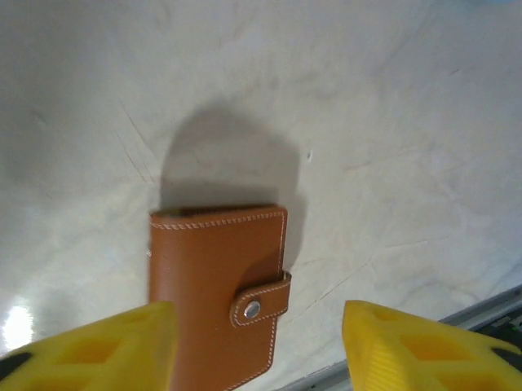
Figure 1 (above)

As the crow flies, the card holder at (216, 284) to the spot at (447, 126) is 233mm.
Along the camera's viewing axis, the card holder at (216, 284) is 155mm out.
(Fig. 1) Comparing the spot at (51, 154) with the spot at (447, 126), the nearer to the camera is the spot at (51, 154).
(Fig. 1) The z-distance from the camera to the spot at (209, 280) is 152mm.
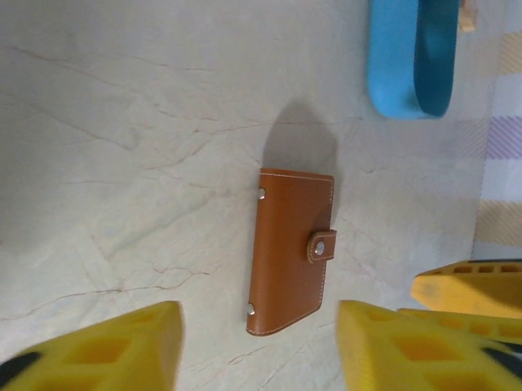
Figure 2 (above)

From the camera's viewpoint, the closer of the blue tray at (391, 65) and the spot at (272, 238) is the spot at (272, 238).
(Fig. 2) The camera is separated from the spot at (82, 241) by 139mm.
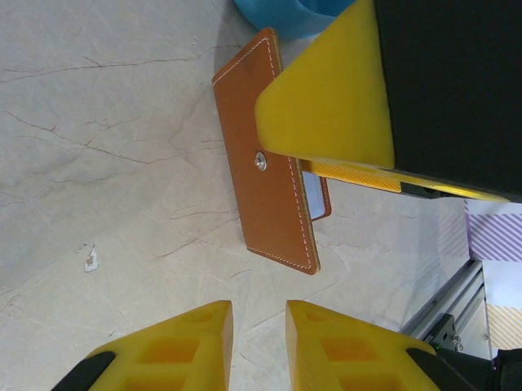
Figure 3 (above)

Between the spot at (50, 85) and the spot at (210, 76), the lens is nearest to the spot at (50, 85).
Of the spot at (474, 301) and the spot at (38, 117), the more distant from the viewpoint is the spot at (474, 301).
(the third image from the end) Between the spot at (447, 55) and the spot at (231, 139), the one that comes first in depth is the spot at (231, 139).
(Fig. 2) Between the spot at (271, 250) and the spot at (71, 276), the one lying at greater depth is the spot at (271, 250).
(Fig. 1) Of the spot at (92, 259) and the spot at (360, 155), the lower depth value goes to the spot at (92, 259).
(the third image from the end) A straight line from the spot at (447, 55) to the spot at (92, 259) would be 279mm long.
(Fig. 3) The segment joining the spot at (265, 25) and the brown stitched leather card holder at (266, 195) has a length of 123mm.
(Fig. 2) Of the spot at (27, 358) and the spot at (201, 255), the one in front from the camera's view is the spot at (27, 358).
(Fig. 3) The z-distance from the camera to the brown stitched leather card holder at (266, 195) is 163mm.
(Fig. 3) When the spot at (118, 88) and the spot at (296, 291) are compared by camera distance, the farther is the spot at (296, 291).
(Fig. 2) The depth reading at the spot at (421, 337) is 71mm.
